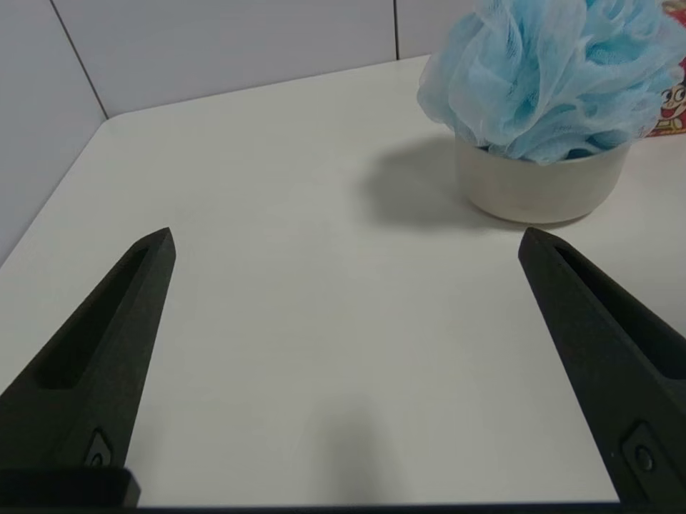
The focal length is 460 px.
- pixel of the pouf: (551, 71)
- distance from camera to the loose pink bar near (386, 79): not in frame
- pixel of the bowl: (540, 186)
